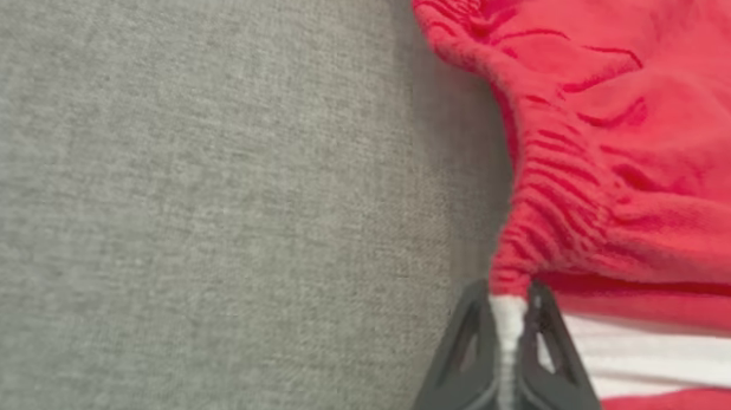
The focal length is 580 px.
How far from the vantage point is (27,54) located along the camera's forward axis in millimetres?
137

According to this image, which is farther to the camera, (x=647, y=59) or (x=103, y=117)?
(x=647, y=59)

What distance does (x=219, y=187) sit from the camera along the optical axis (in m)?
0.130

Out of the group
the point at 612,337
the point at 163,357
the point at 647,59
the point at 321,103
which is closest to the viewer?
the point at 163,357

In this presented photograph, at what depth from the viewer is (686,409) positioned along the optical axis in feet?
0.407

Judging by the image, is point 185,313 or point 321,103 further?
point 321,103

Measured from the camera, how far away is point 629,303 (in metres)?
0.135

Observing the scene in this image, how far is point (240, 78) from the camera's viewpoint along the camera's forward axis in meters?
0.149

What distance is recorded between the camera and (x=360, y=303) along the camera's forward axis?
0.123 meters

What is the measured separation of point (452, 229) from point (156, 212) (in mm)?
63

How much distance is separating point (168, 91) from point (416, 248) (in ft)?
0.211

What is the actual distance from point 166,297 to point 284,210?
0.030 metres

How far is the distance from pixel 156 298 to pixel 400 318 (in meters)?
0.046

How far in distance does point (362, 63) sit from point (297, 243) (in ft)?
0.202

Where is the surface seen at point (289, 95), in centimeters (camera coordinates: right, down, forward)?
(-1.7, -2.6, 15.0)

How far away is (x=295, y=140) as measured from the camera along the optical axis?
0.142 meters

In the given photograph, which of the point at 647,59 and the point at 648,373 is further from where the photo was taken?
the point at 647,59

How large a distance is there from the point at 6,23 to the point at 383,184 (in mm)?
85

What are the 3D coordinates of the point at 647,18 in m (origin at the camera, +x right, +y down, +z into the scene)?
(0.104, -0.070, 0.205)

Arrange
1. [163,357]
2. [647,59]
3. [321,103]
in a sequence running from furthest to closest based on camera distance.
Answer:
[647,59] → [321,103] → [163,357]

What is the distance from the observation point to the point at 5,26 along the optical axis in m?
0.140

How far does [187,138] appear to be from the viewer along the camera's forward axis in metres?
0.135

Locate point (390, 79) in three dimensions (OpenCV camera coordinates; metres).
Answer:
(0.008, -0.034, 0.164)
